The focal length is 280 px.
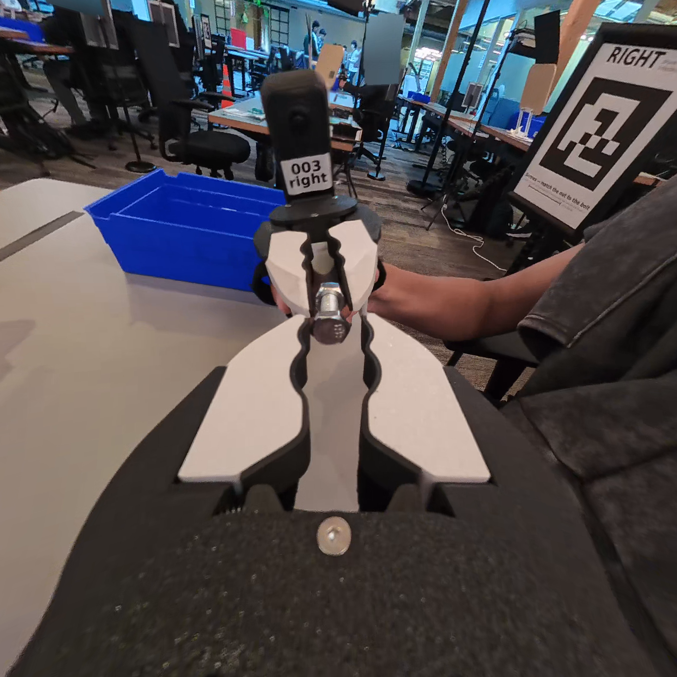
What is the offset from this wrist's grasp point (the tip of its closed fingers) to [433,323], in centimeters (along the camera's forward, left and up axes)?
(24.9, -13.2, 1.1)

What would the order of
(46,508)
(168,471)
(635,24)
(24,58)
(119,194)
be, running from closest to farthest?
(168,471), (46,508), (119,194), (635,24), (24,58)

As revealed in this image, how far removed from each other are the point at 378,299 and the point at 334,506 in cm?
25.0

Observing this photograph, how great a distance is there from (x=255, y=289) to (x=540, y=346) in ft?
1.194

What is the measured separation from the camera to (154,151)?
3049mm

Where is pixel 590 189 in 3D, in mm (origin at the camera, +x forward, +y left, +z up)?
(558, -494, 292)

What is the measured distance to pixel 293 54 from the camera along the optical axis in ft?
15.192

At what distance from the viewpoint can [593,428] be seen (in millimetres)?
277

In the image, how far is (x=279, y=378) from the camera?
8.9 cm

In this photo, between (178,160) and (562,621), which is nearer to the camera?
(562,621)

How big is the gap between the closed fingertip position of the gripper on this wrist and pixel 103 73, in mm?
3951

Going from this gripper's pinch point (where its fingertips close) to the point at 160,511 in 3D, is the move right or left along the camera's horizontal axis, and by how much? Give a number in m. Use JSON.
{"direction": "left", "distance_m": 0.034}

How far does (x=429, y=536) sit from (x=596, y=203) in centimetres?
75.6

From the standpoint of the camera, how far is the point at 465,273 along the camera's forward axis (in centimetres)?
223.7

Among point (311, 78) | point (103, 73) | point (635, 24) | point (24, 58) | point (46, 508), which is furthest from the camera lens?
point (24, 58)

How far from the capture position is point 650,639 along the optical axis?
20.5cm

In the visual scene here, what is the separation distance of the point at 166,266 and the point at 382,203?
3080 mm

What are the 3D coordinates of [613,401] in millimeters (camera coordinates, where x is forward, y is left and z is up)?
(266, -258, -59)

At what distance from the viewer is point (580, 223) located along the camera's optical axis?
0.579 m

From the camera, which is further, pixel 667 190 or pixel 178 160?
pixel 178 160

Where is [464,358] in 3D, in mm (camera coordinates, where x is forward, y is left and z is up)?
(1543, -685, -108)

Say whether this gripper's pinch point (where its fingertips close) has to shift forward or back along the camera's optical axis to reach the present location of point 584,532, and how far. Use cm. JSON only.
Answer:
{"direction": "back", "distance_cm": 9.0}

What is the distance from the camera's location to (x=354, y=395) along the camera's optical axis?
14.20 inches

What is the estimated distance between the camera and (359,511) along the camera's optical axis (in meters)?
0.267

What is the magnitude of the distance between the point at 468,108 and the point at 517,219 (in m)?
2.721

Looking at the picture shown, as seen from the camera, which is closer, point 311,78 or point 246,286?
point 311,78

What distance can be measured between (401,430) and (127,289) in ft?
1.641
